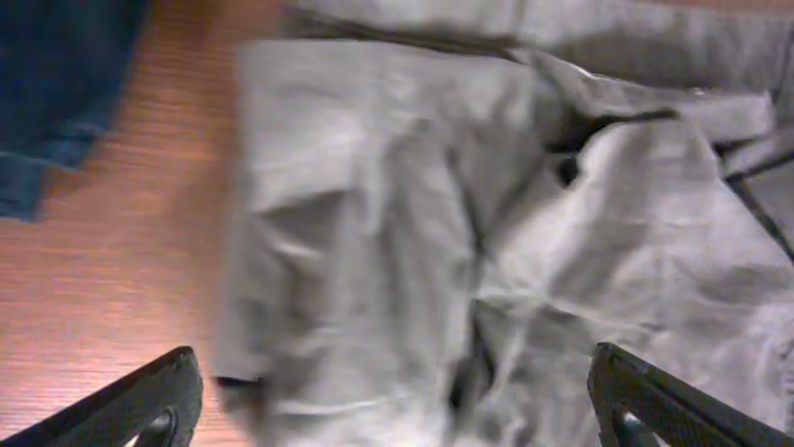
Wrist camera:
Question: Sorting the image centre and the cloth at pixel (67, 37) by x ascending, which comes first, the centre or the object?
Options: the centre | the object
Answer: the object

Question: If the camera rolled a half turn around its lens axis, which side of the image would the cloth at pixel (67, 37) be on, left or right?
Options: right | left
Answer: right

